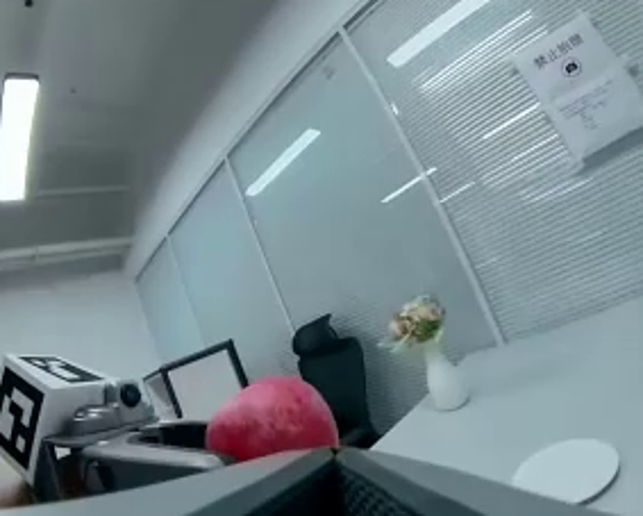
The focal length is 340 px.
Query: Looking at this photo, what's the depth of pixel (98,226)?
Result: 3.77 m.
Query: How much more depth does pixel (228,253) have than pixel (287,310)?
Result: 0.34 m.
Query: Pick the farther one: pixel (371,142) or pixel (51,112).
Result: Pixel (51,112).
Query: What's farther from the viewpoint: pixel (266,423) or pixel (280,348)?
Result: Pixel (280,348).
